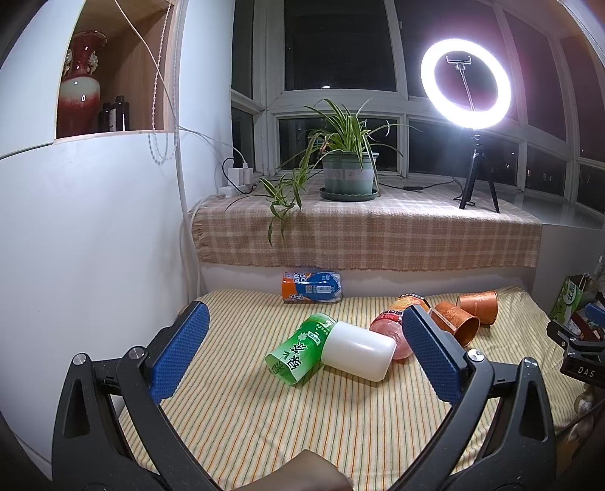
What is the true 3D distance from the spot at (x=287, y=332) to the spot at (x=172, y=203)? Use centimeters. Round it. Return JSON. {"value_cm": 37}
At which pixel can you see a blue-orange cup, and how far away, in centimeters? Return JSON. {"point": [312, 289], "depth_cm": 47}
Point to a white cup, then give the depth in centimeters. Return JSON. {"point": [357, 355], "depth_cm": 28}
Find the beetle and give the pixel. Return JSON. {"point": null}
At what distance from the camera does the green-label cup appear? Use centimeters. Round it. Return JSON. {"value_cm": 30}
